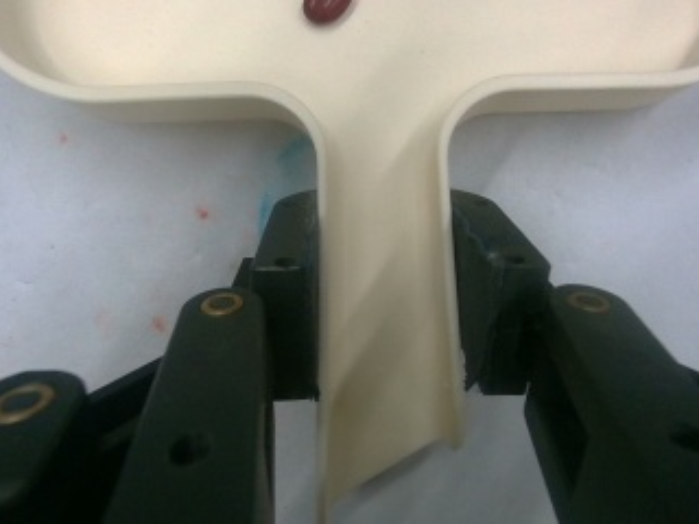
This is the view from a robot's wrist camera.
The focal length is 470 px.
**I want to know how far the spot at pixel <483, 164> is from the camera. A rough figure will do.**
Approx. 11 cm

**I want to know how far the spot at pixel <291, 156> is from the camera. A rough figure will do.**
Approx. 11 cm

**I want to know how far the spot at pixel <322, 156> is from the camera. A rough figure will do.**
Approx. 9 cm

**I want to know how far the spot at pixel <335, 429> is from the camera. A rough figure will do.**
Approx. 10 cm

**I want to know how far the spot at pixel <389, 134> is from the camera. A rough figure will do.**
Approx. 10 cm

